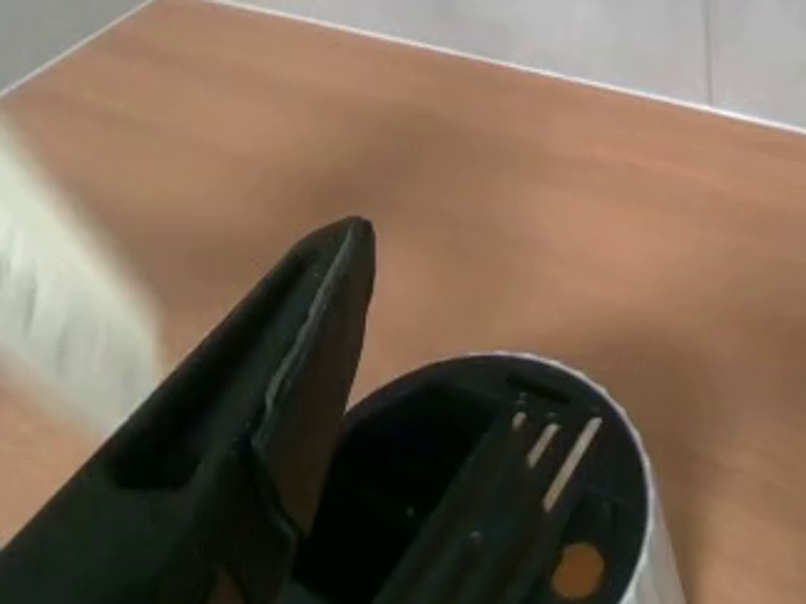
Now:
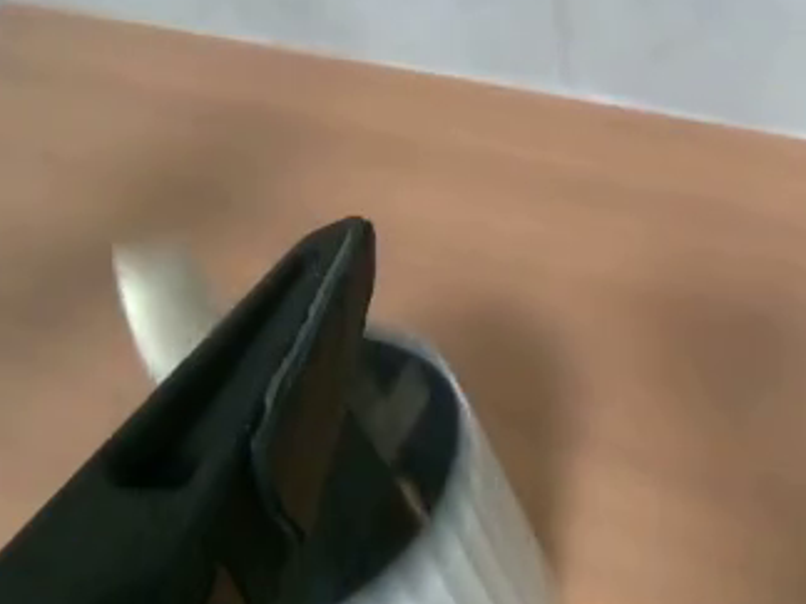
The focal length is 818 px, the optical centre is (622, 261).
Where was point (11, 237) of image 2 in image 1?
[176, 225]
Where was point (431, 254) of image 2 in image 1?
[571, 268]
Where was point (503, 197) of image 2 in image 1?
[644, 213]
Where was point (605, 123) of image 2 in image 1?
[748, 141]
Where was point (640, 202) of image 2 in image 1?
[784, 227]
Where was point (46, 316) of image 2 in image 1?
[206, 305]
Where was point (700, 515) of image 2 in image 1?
out of view
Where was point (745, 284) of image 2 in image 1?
out of view
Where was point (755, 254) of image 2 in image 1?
out of view
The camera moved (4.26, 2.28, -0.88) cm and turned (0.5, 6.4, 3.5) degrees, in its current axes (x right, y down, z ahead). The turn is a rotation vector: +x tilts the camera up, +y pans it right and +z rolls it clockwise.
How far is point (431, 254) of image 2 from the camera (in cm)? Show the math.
In image 1: (571, 268)
Lens distortion: small
With the camera's turn undone = (571, 268) rotated by (-0.5, -6.4, -3.5) degrees = (479, 281)
Parallax in x = 479 − 431 = 48 px
Pixels from centre = 479 − 622 = -143 px
Depth = (focal length × move right − pixels from centre × move ahead) ÷ parallax = (818 × 4.26 − (-143) × (-0.88)) ÷ 48 = (3484.68 − 125.84) ÷ 48 = 3358.84 ÷ 48 = 70.0 cm
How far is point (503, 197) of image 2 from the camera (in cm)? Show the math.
In image 1: (644, 213)
Lens distortion: small
With the camera's turn undone = (644, 213) rotated by (-0.5, -6.4, -3.5) degrees = (550, 222)
Parallax in x = 550 − 503 = 47 px
Pixels from centre = 550 − 622 = -72 px
Depth = (focal length × move right − pixels from centre × move ahead) ÷ parallax = (818 × 4.26 − (-72) × (-0.88)) ÷ 47 = (3484.68 − 63.36) ÷ 47 = 3421.32 ÷ 47 = 72.8 cm
